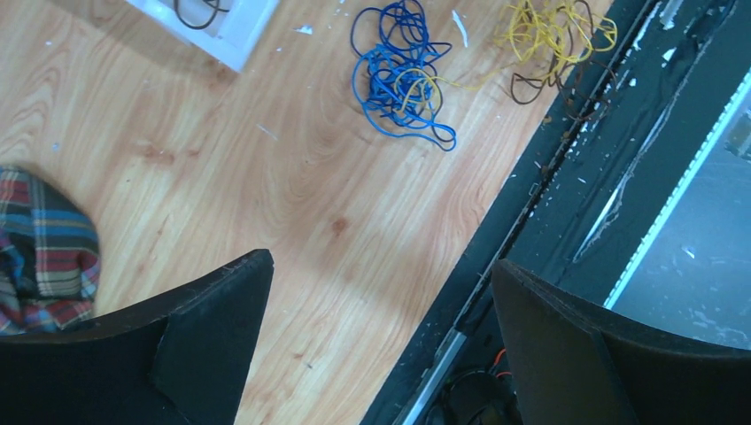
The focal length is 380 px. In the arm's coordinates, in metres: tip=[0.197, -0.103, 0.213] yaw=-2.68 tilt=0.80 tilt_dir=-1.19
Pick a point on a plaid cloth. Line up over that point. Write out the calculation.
Plaid cloth: pixel (48, 234)
Going straight down, the gripper lands at: (364, 218)
Offset right in the picture ~ -0.254 m
Offset up in the picture ~ -0.013 m
Picture right, in the arm's axes = (cos(yaw), sin(yaw)) = (cos(-2.68), sin(-2.68)) = (-0.895, -0.445)
Picture up, in the arm's axes = (-sin(yaw), cos(yaw)) = (0.445, -0.895)
Move = offset right * picture right + offset up * picture up = -0.254 * (-0.895, -0.445) + (-0.013) * (0.445, -0.895) = (0.222, 0.125) m
Goal = tip + move = (0.197, -0.103) + (0.222, 0.125) = (0.419, 0.022) m
Length of the move = sqrt(0.222**2 + 0.125**2) = 0.255 m
Lined up before the move (within 0.02 m)? 0.255 >= 0.02, so no
